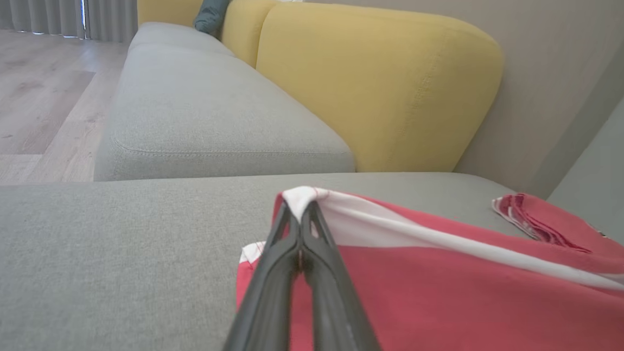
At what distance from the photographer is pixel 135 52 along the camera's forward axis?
3.381ft

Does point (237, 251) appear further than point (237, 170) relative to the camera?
No

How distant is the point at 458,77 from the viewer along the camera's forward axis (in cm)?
60.4

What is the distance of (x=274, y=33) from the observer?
124.9 cm

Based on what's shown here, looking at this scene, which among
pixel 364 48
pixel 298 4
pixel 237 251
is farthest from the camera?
pixel 298 4

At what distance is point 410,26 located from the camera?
62.9 cm

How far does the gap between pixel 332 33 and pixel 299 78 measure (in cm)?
22.4

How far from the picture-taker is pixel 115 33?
2.751 m

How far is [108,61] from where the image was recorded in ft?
6.820

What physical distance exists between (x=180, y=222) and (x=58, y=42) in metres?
3.256

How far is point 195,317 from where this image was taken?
0.178 metres

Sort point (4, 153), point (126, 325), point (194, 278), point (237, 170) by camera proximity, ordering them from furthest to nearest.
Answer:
1. point (4, 153)
2. point (237, 170)
3. point (194, 278)
4. point (126, 325)

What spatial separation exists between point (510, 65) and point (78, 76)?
2.267 meters

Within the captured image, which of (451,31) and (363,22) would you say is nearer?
(451,31)

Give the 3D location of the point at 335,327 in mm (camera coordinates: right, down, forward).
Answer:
(5, 34, 58)

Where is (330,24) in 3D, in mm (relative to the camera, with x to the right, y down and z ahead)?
(59, -495, 874)

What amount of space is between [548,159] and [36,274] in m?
0.927

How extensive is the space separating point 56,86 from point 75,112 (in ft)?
1.445

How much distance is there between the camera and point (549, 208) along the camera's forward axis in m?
0.432

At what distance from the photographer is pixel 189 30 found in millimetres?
1928

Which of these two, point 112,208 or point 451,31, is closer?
point 112,208

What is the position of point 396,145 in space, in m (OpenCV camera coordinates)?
(0.209, -0.074, 0.668)

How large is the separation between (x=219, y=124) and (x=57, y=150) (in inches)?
32.27
